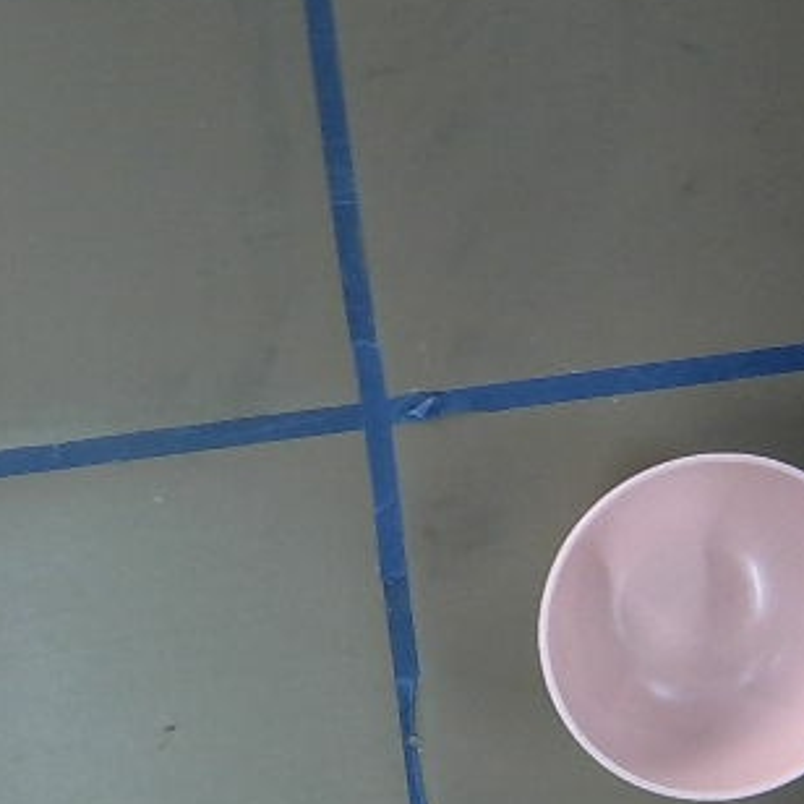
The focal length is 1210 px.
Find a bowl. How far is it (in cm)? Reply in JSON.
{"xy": [716, 606], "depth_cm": 45.8}
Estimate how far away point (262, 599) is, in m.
0.456
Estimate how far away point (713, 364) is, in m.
0.447
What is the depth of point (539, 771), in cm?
47.1
